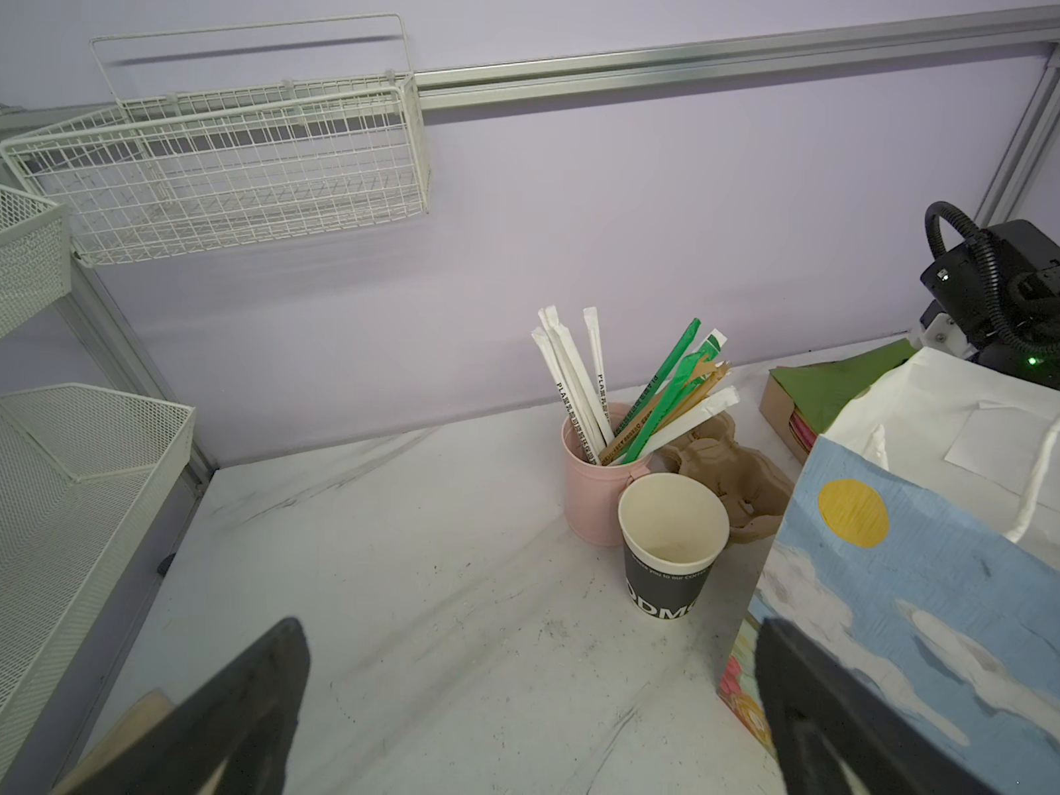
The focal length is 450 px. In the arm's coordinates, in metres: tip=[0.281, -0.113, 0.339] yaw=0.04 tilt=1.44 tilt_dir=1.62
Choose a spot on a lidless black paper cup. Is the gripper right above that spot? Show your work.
Lidless black paper cup: at (674, 520)
Where the gripper would land: below the picture
Offset right in the picture ~ 0.117 m
Offset up in the picture ~ 0.236 m
Picture right, in the arm's axes = (cos(yaw), sin(yaw)) = (cos(0.04), sin(0.04)) = (0.999, 0.040)
Picture up, in the arm's axes = (-sin(yaw), cos(yaw)) = (-0.040, 0.999)
Move = offset right * picture right + offset up * picture up = 0.117 * (0.999, 0.040) + 0.236 * (-0.040, 0.999) = (0.107, 0.240) m
Goal = tip + move = (0.281, -0.113) + (0.107, 0.240) = (0.388, 0.127) m
Distance to move = sqrt(0.107**2 + 0.240**2) = 0.263 m
Lined up (within 0.02 m)? 0.263 >= 0.02, so no
